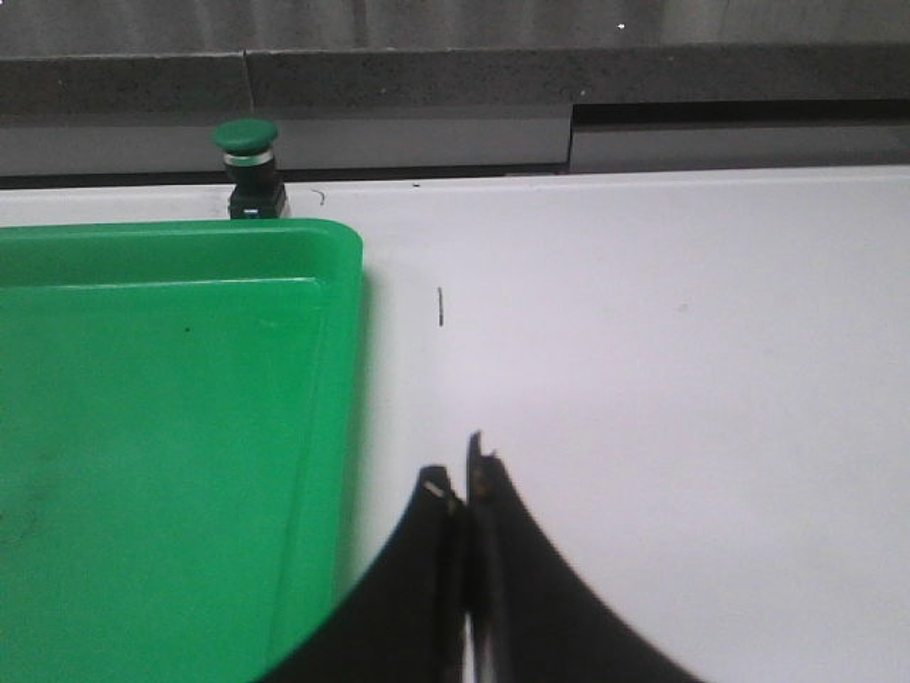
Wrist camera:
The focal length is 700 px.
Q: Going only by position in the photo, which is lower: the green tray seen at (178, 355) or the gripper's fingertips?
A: The gripper's fingertips are lower in the photo.
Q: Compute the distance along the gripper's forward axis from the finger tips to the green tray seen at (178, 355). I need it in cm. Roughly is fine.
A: I'd say 23 cm.
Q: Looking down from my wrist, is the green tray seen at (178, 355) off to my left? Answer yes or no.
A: Yes
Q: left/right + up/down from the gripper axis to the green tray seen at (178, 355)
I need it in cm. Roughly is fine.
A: Go 14 cm left and 7 cm down.
